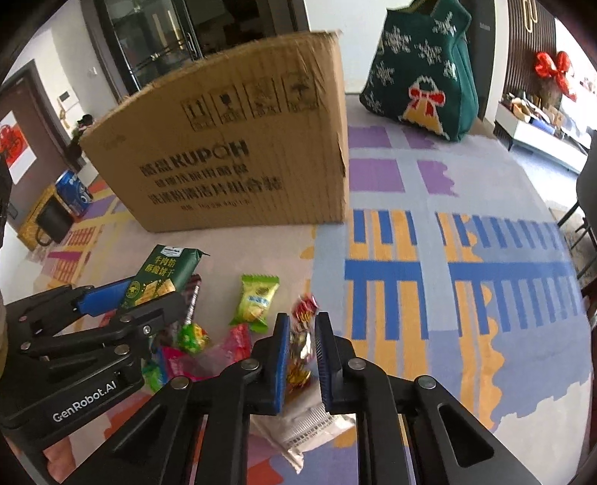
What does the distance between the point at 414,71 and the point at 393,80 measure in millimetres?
35

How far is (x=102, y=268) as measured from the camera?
234mm

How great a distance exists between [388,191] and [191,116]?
18.8cm

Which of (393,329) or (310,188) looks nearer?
(393,329)

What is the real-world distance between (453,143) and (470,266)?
206 mm

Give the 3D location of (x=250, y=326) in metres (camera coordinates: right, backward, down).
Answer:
(-0.033, -0.150, 0.057)

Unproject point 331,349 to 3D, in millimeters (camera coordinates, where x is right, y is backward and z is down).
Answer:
(13, -84, 42)

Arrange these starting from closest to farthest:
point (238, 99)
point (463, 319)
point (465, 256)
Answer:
point (238, 99)
point (463, 319)
point (465, 256)

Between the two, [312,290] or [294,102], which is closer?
[294,102]

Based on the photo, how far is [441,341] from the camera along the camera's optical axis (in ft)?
0.42

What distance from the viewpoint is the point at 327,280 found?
17.3 centimetres

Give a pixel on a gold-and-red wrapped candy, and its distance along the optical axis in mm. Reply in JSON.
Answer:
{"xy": [301, 348], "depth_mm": 124}

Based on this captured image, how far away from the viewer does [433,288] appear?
15.2cm

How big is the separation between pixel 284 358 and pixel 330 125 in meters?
0.12

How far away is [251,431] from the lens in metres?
0.11

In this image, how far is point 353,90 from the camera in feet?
1.42

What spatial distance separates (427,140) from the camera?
0.872 feet

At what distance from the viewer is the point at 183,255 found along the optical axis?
146 millimetres
